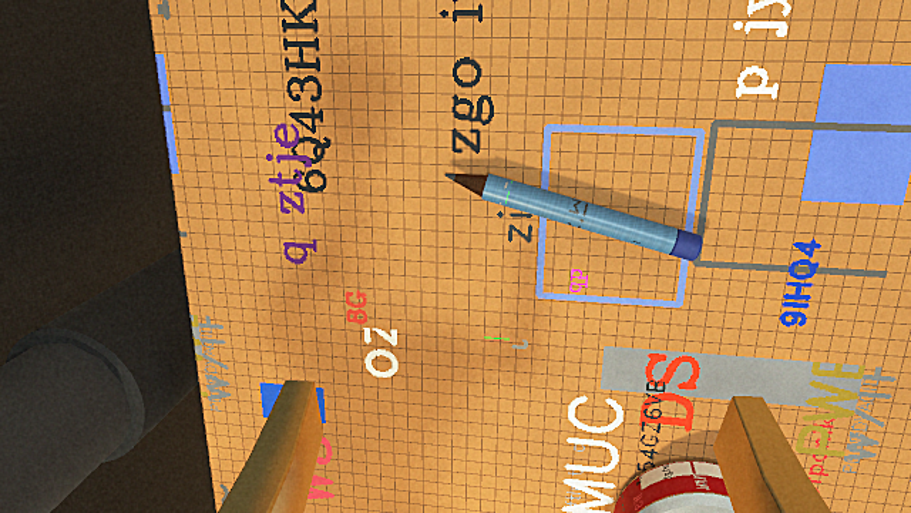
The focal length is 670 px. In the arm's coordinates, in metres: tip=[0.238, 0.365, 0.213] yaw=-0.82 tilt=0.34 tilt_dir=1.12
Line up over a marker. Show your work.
Marker: at (582, 214)
Where the gripper would land: (547, 181)
Gap right in the image ≈ 0.017 m
Gap up in the image ≈ -0.012 m
Image right, in the arm's axes = (cos(yaw), sin(yaw)) = (cos(-0.82), sin(-0.82)) = (0.682, -0.731)
Image up, in the arm's axes = (-sin(yaw), cos(yaw)) = (0.731, 0.682)
Move = gap right × image right + gap up × image up = 0.017 × (0.682, -0.731) + (-0.012) × (0.731, 0.682) = (0.003, -0.021) m
New position = tip + move = (0.238, 0.365) + (0.003, -0.021) = (0.241, 0.344) m
Distance to move = √(0.003² + (-0.021)²) = 0.021 m
Already lined up (within 0.02 m)? 0.021 ≥ 0.02, so no
